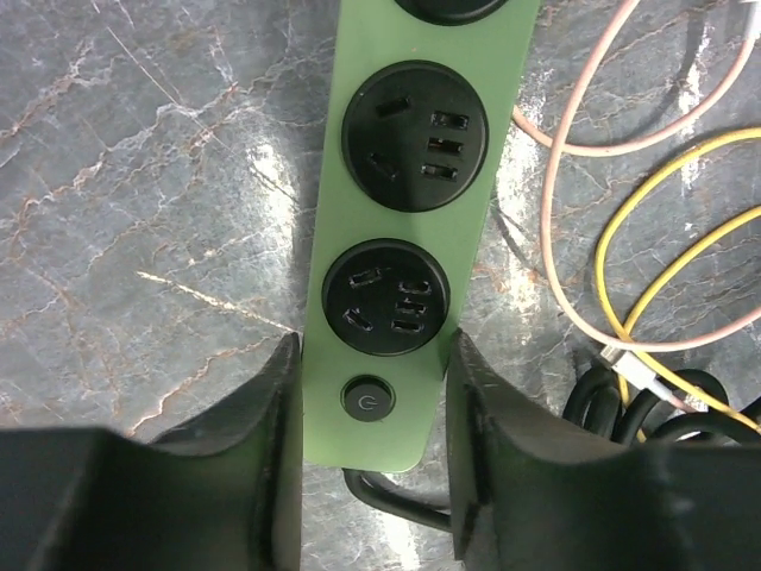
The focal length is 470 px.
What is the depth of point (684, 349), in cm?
18.4
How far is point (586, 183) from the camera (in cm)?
15.5
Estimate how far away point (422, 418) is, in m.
0.149
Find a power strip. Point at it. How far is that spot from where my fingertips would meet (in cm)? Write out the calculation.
Where the fingertips would meet: pixel (382, 345), depth ≈ 14.9 cm
Power strip: pixel (400, 237), depth ≈ 12.6 cm
Ahead = object depth − fingertip depth = 12.6 − 14.9 = -2.3 cm
Right of the fingertips ≈ 0.5 cm
Down from the fingertips ≈ -3.2 cm
Total distance = √(ahead² + right² + down²) = √((-2.3)² + 0.5² + (-3.2)²) = 4.0 cm
